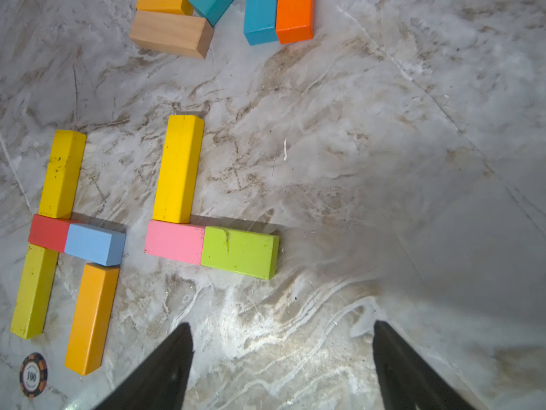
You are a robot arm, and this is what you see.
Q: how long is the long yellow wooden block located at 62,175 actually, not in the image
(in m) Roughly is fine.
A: 0.09
